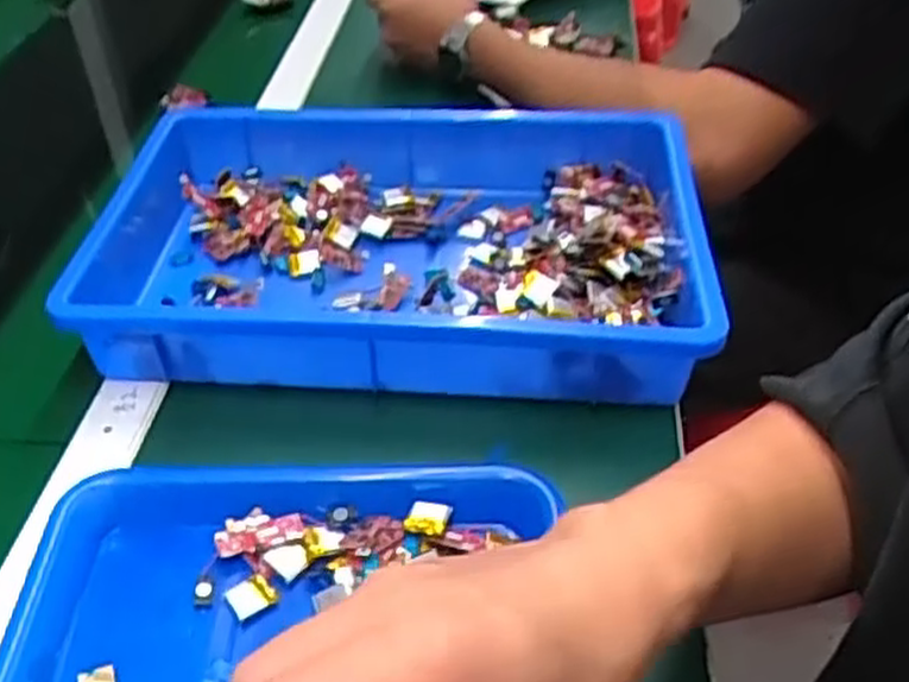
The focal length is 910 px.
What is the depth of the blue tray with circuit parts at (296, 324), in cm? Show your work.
Endpoints: (44, 302), (730, 324)
Actual span: about 45.5 cm
Apparent span = sqrt((730 - 44)^2 + (324 - 302)^2) = 686 px
Distance from the camera = focal length * actual span / apparent span = 910 * 45.5 / 686 = 60.4 cm
